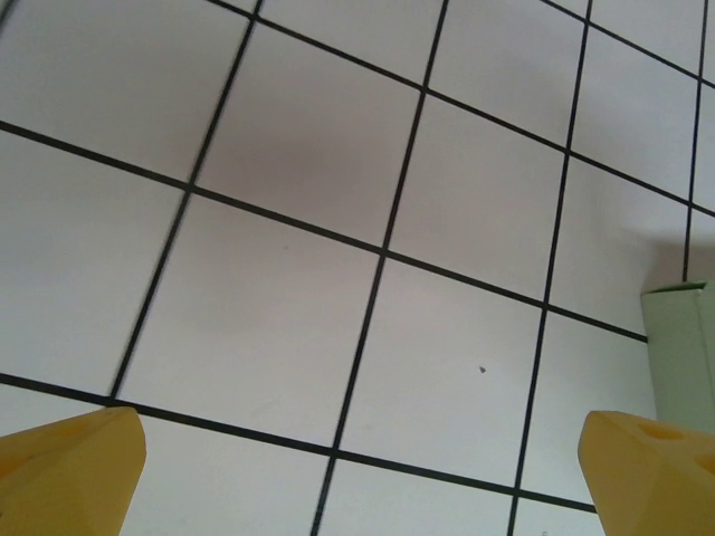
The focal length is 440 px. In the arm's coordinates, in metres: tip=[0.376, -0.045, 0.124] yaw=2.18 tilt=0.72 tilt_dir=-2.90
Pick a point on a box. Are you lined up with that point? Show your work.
Box: pixel (678, 313)
Spot straight below the gripper: (282, 393)
Offset right in the image ≈ 0.219 m
Offset up in the image ≈ 0.042 m
Image right, in the arm's axes = (cos(yaw), sin(yaw)) = (cos(2.18), sin(2.18)) = (-0.572, 0.820)
Image up, in the arm's axes = (-sin(yaw), cos(yaw)) = (-0.820, -0.572)
Move = offset right · image right + offset up · image up = 0.219 · (-0.572, 0.820) + 0.042 · (-0.820, -0.572) = (-0.160, 0.156) m
Goal = tip + move = (0.376, -0.045) + (-0.160, 0.156) = (0.216, 0.111) m
Distance to move = √((-0.160)² + 0.156²) = 0.223 m
Lined up (within 0.02 m)? 0.223 ≥ 0.02, so no
